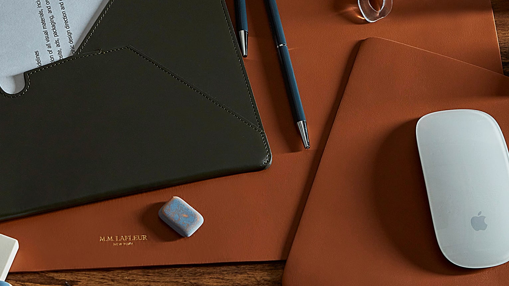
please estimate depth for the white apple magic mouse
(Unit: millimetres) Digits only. 685
